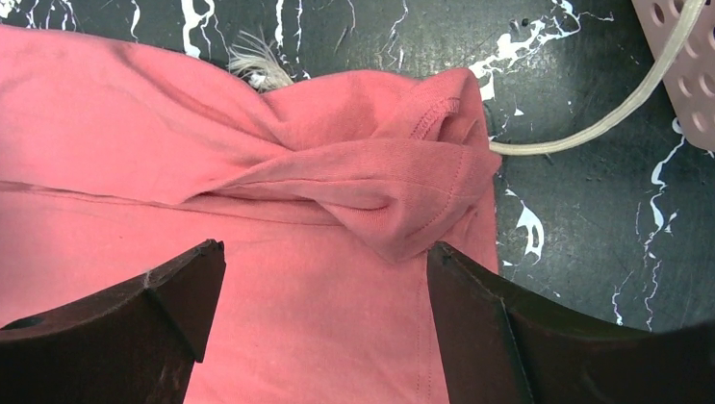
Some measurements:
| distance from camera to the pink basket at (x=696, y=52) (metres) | 0.15 |
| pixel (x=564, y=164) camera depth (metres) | 0.20 |
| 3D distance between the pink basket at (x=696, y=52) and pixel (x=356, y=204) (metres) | 0.14 |
